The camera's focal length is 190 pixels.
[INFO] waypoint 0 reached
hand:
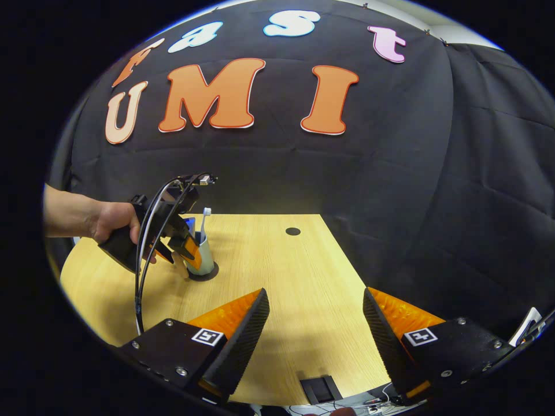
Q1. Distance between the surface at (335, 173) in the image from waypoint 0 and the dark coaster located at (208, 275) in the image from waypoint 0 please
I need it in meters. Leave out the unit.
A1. 0.598

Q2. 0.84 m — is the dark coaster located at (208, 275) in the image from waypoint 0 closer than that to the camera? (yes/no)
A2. yes

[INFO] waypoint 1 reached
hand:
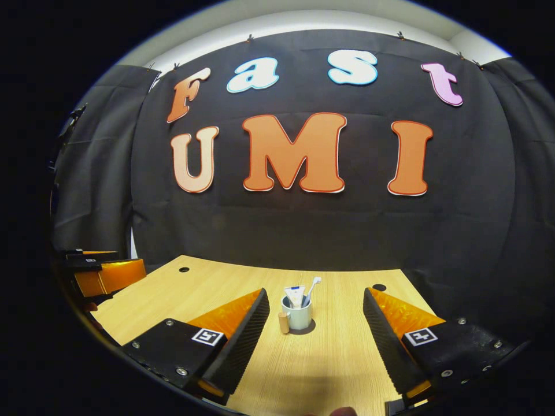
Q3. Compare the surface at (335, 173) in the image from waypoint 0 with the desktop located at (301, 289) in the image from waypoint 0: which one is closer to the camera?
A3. desktop located at (301, 289) in the image from waypoint 0

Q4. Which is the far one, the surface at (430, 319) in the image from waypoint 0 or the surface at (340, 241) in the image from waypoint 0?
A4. surface at (340, 241) in the image from waypoint 0

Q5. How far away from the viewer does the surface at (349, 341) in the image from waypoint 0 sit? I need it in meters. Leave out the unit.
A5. 0.248

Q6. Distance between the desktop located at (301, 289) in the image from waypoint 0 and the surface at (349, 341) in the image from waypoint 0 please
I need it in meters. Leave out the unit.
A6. 0.187

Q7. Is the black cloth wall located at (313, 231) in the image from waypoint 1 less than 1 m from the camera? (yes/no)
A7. yes

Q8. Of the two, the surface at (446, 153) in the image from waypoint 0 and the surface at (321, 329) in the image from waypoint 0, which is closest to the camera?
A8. surface at (321, 329) in the image from waypoint 0

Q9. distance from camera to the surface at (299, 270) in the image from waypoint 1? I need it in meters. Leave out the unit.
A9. 0.702

